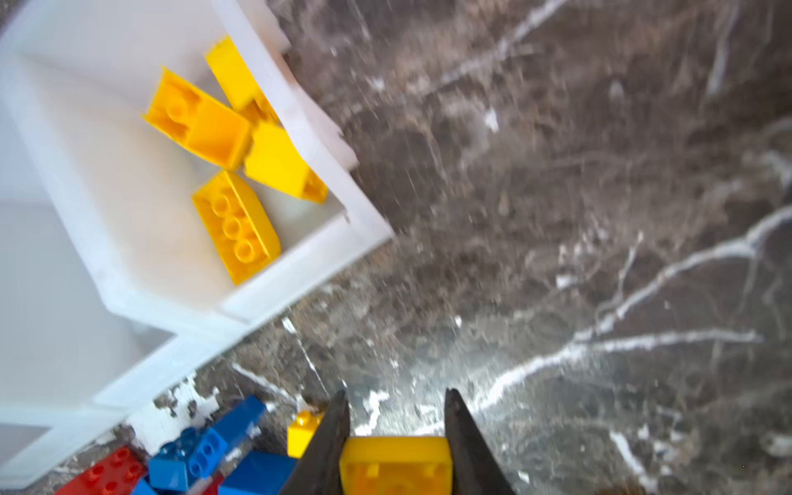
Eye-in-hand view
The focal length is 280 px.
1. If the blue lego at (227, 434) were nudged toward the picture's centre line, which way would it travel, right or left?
right
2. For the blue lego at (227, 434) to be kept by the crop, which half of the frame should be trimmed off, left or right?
right
